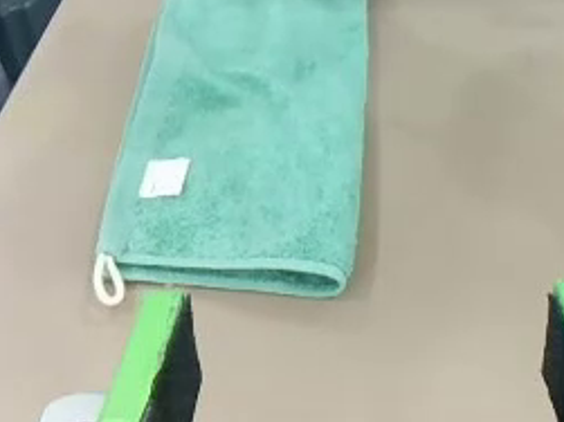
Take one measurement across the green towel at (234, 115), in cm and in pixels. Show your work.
Real span ≈ 16.9 cm
Opposite edges: (134, 106), (362, 127)
Span in the image = √((362 − 134)² + (127 − 106)²) = 229 px
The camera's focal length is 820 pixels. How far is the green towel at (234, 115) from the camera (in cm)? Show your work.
Distance from the camera = focal length × real span / span in the image = 820 × 16.9 / 229 = 60.5 cm
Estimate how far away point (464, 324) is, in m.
0.491
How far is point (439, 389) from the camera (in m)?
0.460
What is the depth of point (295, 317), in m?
0.488
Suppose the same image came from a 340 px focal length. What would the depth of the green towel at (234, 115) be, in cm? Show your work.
Distance from the camera = focal length × real span / span in the image = 340 × 16.9 / 229 = 25.1 cm
